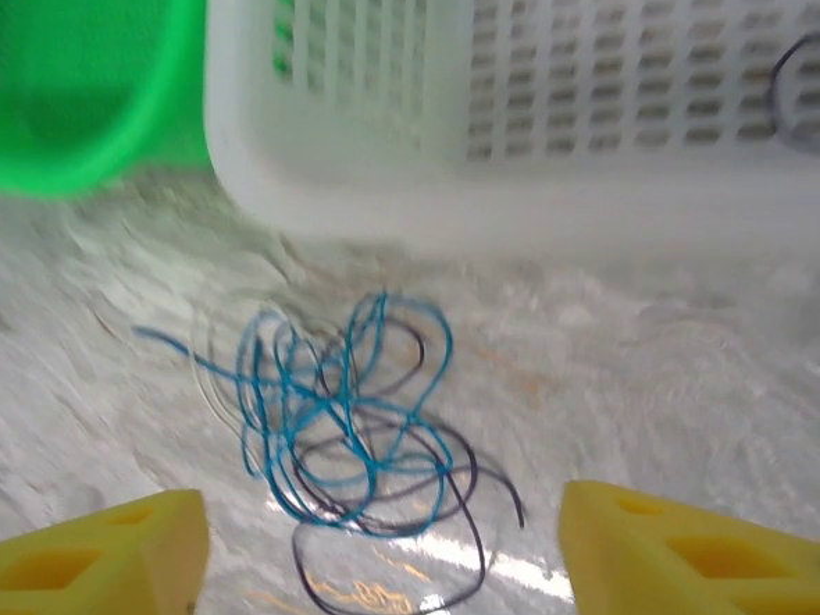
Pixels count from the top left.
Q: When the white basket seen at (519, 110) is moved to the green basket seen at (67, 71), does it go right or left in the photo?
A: left
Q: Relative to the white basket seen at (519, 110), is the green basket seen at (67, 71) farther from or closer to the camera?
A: farther
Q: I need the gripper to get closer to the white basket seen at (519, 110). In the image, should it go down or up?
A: up
